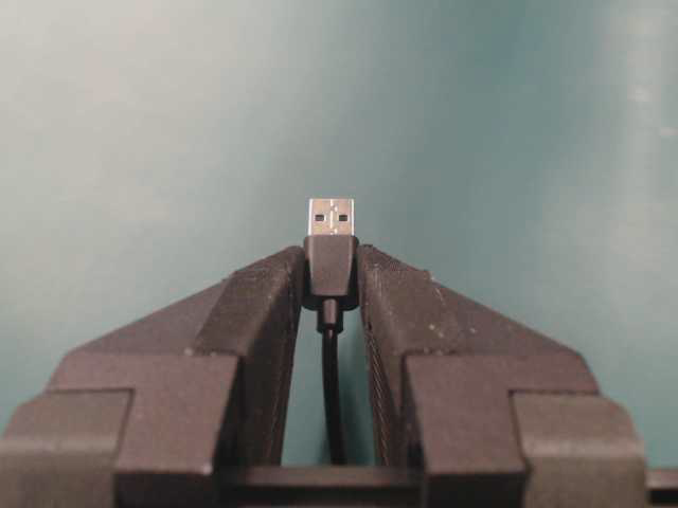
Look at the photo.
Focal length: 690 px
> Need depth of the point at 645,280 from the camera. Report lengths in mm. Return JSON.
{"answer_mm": 192}
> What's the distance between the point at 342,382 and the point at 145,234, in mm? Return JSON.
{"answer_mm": 78}
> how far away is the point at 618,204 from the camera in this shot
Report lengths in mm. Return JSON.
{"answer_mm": 208}
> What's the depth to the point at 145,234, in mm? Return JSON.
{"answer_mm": 209}
